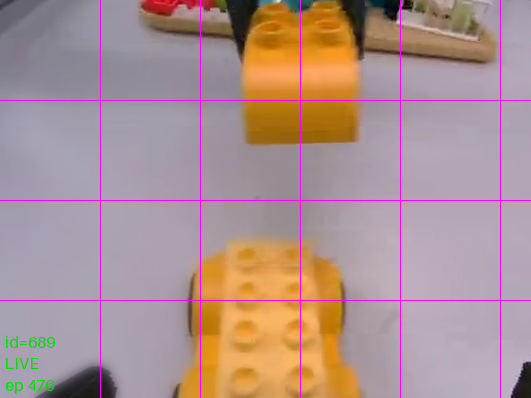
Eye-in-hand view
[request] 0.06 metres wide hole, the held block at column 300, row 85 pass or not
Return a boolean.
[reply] True
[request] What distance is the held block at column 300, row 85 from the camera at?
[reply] Approx. 0.118 metres
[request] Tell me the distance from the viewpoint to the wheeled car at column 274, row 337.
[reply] Approx. 0.131 metres
